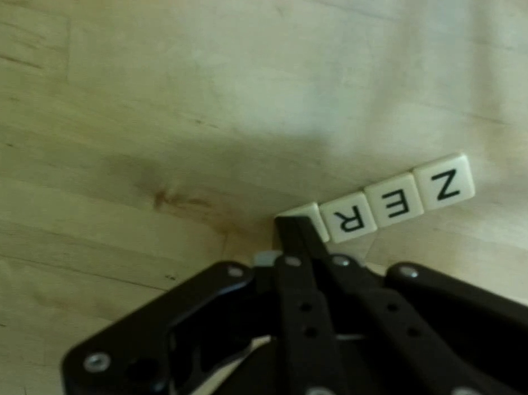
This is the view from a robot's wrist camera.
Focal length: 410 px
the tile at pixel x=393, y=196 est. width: 19 mm
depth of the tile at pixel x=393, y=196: 164 mm
